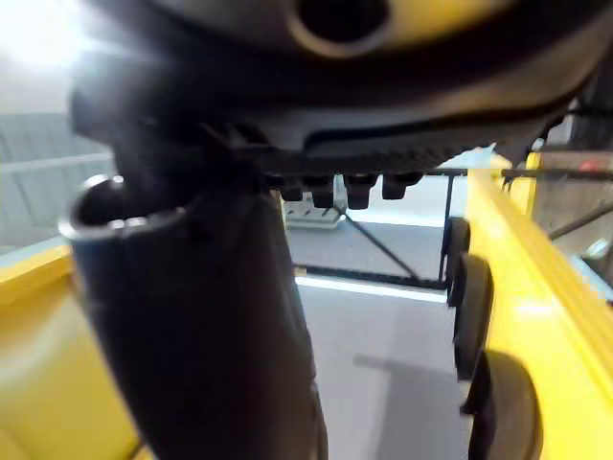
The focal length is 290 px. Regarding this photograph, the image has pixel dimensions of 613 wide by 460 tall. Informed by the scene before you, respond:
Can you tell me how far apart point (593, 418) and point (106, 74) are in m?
0.250

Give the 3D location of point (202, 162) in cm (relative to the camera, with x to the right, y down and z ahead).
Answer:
(-2.1, -1.4, 5.6)

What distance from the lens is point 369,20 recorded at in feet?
0.133

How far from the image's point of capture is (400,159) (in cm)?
6.5

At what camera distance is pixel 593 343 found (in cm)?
19.3

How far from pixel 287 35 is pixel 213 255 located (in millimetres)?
35

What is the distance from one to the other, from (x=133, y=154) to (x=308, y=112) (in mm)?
34

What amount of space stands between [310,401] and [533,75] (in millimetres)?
80

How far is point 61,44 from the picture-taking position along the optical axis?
0.042 meters

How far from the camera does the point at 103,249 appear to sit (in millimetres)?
42

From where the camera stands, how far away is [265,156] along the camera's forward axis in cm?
6.1

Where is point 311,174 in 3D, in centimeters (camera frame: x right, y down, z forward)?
(0.0, -1.5, 7.2)

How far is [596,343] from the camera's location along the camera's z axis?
194mm

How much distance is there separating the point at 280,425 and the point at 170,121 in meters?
0.065

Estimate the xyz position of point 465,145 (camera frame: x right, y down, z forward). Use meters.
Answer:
(0.032, -0.019, 0.061)

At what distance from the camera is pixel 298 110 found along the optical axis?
0.167 ft

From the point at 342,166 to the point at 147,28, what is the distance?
4.2cm

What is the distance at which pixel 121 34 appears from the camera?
0.146ft
